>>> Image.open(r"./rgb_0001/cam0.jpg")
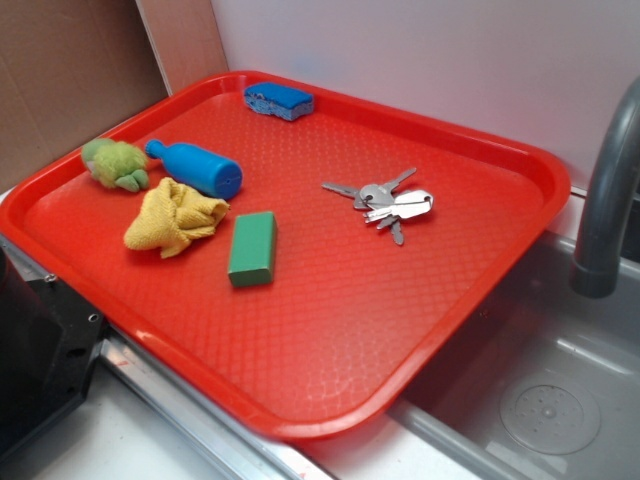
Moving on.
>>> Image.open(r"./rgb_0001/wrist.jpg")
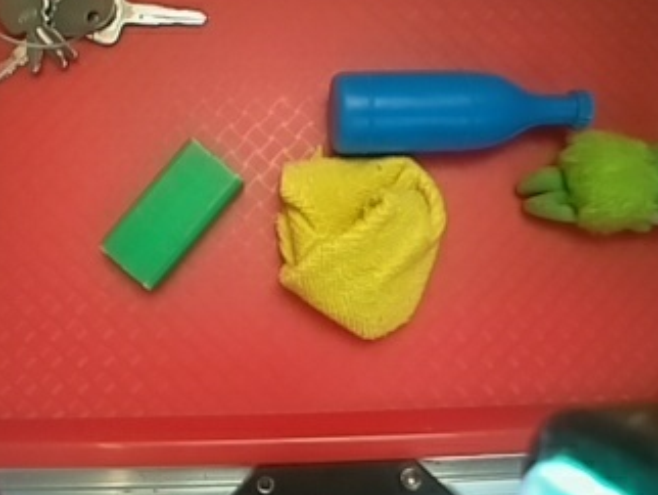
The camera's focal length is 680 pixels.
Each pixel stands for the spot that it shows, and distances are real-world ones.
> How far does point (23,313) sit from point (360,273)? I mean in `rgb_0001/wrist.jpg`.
The distance from point (360,273) to point (23,313) is 5.8 inches.
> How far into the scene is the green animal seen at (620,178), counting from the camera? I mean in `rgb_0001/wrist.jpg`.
Along the camera's viewing axis, the green animal seen at (620,178) is 11.0 inches out.
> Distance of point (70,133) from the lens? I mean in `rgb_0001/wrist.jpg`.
From where the picture was taken, point (70,133) is about 11.6 inches away.
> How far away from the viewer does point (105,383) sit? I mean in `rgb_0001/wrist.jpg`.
Point (105,383) appears at a camera distance of 11.2 inches.
